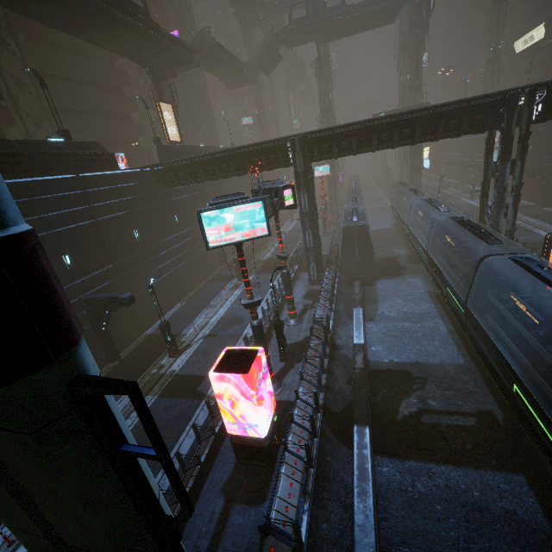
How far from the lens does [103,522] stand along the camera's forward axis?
115 inches

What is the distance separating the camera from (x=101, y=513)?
2.89m

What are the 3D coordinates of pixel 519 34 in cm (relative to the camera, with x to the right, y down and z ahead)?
(5040, -4987, 5709)

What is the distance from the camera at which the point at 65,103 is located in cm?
2808

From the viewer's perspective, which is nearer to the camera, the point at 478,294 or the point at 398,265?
the point at 478,294

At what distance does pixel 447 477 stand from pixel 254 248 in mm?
32715

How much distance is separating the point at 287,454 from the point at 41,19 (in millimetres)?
32791

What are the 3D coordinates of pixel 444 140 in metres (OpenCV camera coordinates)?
(43.76, -35.25, 71.62)

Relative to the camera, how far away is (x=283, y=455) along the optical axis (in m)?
10.7

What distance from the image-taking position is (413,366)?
50.1 ft

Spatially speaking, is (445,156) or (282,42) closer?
(282,42)

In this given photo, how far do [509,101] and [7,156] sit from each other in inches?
1121

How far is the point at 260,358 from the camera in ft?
43.7

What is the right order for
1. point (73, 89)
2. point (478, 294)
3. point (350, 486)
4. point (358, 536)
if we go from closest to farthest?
point (358, 536), point (350, 486), point (478, 294), point (73, 89)

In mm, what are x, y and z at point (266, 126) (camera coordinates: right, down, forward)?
(-2385, -35988, 66375)

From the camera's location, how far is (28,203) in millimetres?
14633

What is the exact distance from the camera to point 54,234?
15.8 meters

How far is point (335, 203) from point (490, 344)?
41.5m

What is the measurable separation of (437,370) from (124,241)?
22.3 metres

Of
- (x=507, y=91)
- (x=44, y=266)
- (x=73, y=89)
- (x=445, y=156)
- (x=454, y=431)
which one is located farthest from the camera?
(x=445, y=156)

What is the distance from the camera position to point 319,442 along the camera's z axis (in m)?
11.1

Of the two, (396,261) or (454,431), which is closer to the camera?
(454,431)

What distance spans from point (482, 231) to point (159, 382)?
785 inches
